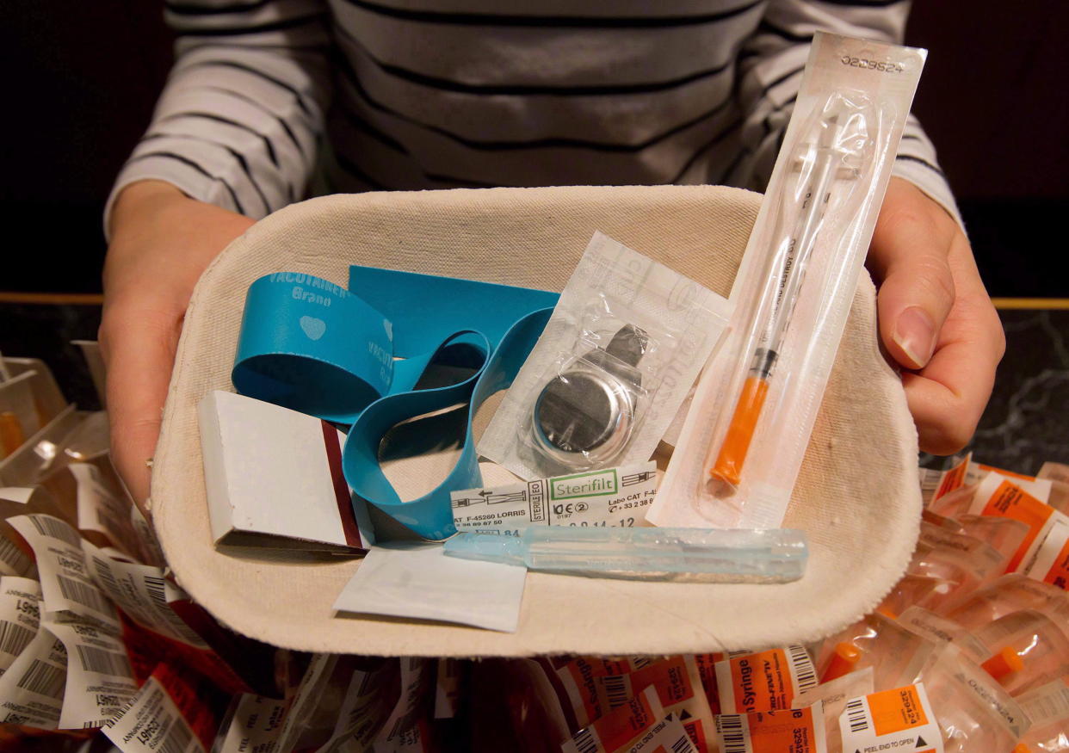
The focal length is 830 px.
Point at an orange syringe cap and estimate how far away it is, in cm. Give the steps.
Pixel: (740, 432)
Endpoints: (723, 481), (759, 377)
Apparent span = sqrt((759 - 723)**2 + (481 - 377)**2) = 110 px
Actual span ~ 3.6 cm
Distance from the camera = focal length * actual span / apparent span = 830 * 3.6 / 110 = 27.2 cm
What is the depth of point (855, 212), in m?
0.29
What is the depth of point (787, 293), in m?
0.28
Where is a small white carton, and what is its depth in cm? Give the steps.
Pixel: (277, 478)
Endpoints: (198, 409), (365, 550)
Apparent span = sqrt((365 - 198)**2 + (550 - 409)**2) = 219 px
Actual span ~ 6.7 cm
Distance from the camera = focal length * actual span / apparent span = 830 * 6.7 / 219 = 25.4 cm
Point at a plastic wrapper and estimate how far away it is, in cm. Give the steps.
Pixel: (794, 288)
Endpoints: (712, 523), (874, 45)
Apparent span = sqrt((874 - 712)**2 + (523 - 45)**2) = 505 px
Actual span ~ 17.5 cm
Distance from the camera = focal length * actual span / apparent span = 830 * 17.5 / 505 = 28.8 cm
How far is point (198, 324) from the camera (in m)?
0.27
